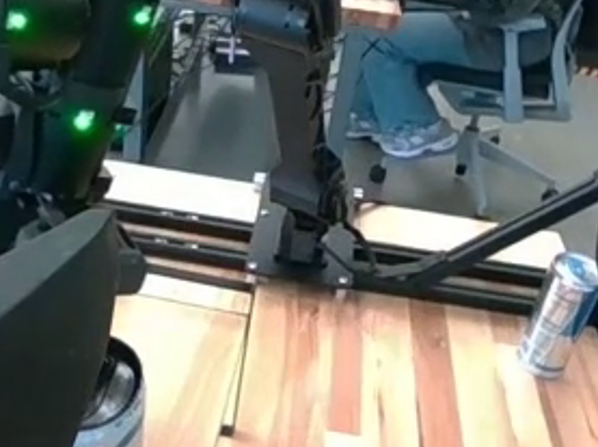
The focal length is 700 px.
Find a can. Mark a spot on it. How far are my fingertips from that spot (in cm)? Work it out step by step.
Where the fingertips would meet: at (356, 245), depth ≈ 11.0 cm
Can: at (568, 299), depth ≈ 71.8 cm
Forward = object depth − fingertip depth = 71.8 − 11.0 = 60.8 cm
Right of the fingertips ≈ 27.5 cm
Down from the fingertips ≈ 16.2 cm
Straight-line distance = √(forward² + right² + down²) = √(60.8² + 27.5² + 16.2²) = 68.7 cm
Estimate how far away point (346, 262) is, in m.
0.84
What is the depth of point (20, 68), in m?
0.31
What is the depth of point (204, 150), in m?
2.54
